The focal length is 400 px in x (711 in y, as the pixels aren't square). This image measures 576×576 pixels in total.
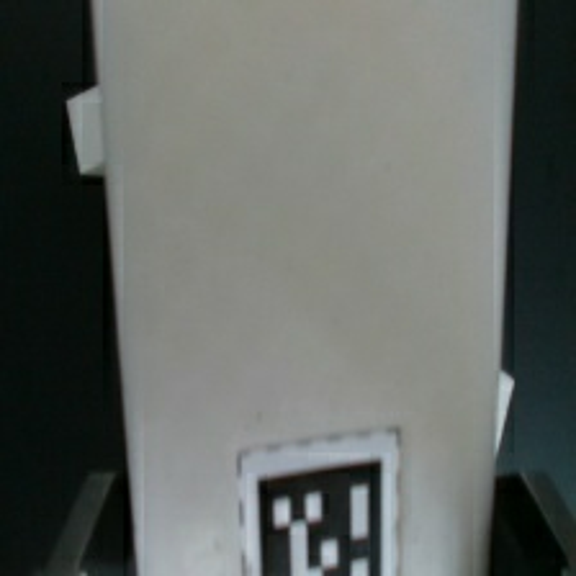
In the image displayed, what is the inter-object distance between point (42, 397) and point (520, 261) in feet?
0.91

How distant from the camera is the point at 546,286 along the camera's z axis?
0.792 feet

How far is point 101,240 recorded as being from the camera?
225 millimetres

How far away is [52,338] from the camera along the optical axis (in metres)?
0.23

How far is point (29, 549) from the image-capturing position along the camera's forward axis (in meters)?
0.24

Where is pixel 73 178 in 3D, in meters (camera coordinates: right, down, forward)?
(-0.119, -0.032, 0.221)

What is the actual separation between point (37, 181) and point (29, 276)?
0.098ft

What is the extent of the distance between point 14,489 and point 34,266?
0.07m

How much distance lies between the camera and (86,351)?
0.23 meters

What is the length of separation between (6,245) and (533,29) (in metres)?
0.30

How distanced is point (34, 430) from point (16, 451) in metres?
0.01

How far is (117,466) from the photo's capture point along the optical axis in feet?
0.77

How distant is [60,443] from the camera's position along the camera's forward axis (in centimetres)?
23.2

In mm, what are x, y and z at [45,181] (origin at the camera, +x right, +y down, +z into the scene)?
(-134, -31, 220)

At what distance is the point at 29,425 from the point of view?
0.755 feet

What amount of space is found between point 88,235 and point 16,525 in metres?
0.11

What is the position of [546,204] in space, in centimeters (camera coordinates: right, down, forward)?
(14.8, -2.6, 23.8)

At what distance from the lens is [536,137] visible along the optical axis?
0.770 feet
